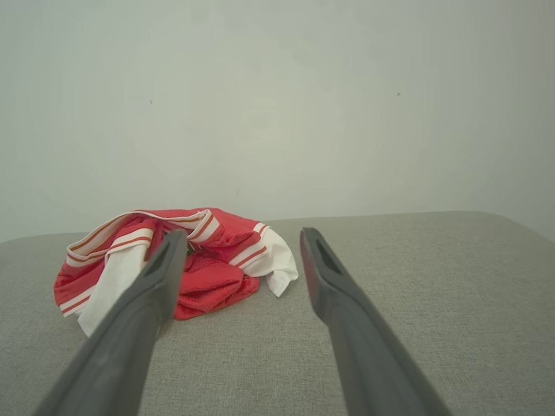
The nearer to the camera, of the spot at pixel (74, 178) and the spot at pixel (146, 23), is the spot at pixel (146, 23).
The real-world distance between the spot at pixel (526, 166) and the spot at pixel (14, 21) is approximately 1.255 meters.
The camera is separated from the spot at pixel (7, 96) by 0.662 meters.
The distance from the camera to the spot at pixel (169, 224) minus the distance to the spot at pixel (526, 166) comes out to -0.381 meters.
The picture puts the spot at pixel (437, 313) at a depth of 0.286 meters.
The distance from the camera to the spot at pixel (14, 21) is 0.597 meters.
